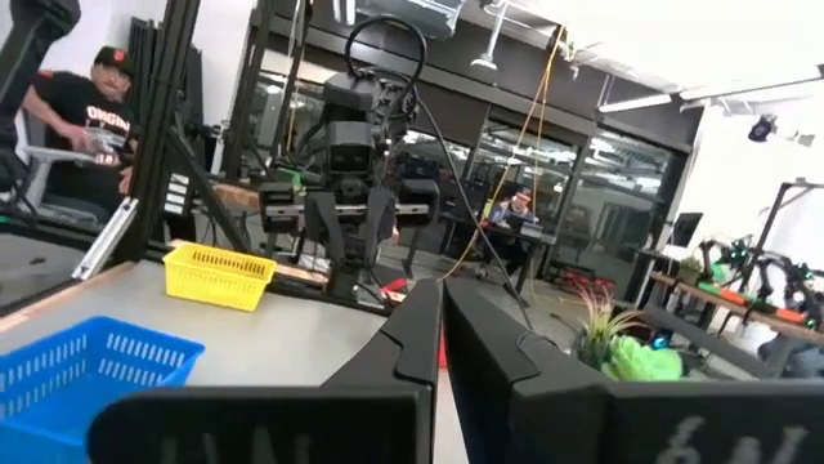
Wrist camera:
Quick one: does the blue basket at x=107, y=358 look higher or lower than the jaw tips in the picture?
lower
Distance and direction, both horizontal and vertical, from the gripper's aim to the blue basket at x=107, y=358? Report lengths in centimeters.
left: 29.6 centimeters, down: 19.6 centimeters
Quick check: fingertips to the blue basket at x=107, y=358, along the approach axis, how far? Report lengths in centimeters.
22.8 centimeters
